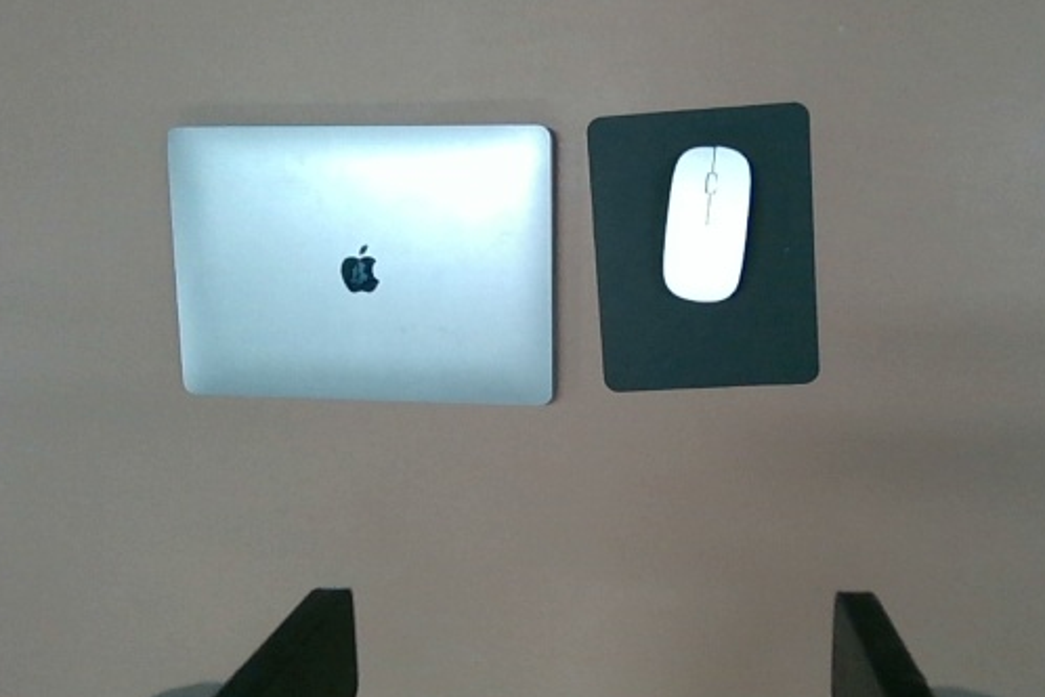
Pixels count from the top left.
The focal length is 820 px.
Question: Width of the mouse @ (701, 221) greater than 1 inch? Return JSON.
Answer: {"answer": true}

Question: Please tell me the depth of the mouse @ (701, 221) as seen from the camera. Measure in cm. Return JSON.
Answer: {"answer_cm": 59.0}

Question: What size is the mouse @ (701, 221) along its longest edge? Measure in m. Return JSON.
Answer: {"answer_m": 0.112}

